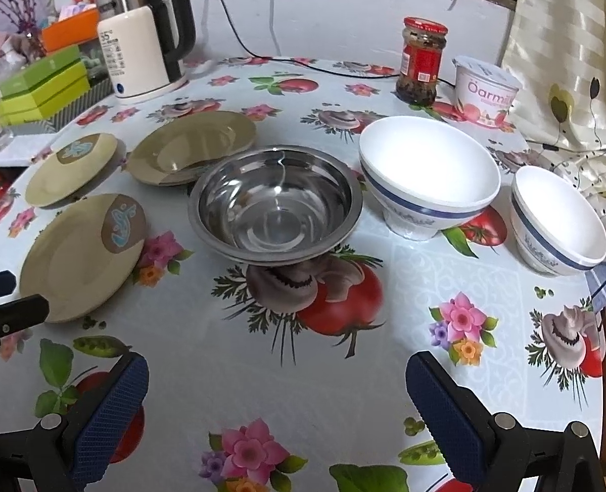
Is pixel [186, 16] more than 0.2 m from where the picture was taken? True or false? true
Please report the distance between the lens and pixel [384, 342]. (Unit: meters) 0.194 m
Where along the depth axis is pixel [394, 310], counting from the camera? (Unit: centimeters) 20.9 cm
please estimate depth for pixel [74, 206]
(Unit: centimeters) 26.7 cm
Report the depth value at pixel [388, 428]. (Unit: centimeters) 15.8 cm
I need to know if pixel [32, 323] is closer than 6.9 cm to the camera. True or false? false
